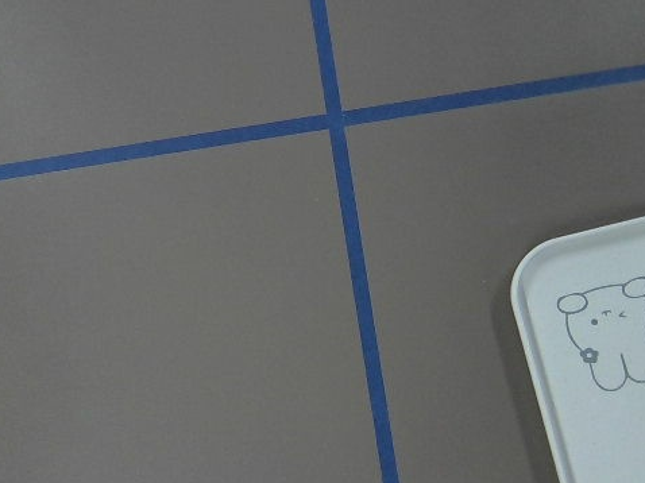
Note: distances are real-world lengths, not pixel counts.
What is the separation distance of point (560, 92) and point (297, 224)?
186 millimetres

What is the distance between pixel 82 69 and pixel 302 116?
0.148 metres

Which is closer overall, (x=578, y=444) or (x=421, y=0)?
(x=578, y=444)

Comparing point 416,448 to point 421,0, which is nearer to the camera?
point 416,448

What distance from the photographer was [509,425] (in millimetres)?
388

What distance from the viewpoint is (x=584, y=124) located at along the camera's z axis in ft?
1.333

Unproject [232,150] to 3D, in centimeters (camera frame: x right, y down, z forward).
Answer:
(-5.8, -5.9, 40.4)

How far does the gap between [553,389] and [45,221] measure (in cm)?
33.7

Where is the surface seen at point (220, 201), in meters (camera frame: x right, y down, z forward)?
(-0.065, -0.026, 0.400)

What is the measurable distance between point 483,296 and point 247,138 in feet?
0.588

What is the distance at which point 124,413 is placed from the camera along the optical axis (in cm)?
38.7

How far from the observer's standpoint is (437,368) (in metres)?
0.391

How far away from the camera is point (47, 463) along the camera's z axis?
1.260 ft

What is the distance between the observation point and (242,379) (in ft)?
1.279

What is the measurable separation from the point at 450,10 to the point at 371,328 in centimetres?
21.0

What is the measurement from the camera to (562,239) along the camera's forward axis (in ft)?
1.267

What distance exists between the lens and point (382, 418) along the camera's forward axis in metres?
0.388

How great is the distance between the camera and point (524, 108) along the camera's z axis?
40.7 cm

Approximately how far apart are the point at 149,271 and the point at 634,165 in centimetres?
31.2

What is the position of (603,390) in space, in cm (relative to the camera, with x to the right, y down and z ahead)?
(17.1, 9.1, 38.9)
